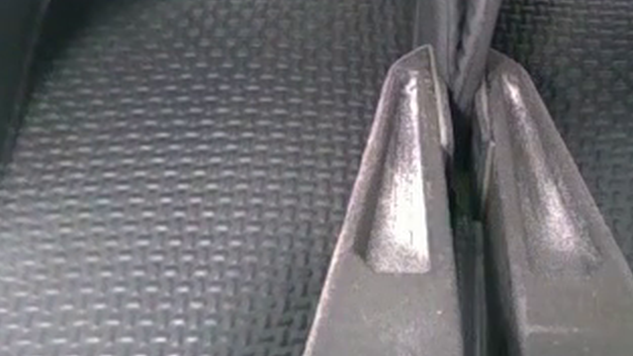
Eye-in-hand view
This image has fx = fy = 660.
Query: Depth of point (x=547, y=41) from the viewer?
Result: 11.8 cm
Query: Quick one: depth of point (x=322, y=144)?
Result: 11.6 cm
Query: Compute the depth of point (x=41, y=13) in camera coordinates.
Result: 13.3 cm
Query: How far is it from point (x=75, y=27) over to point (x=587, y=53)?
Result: 9.8 cm
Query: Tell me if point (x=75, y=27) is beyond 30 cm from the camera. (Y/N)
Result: N
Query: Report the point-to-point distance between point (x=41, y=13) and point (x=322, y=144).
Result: 6.2 cm
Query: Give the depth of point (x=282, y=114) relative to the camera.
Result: 11.9 cm
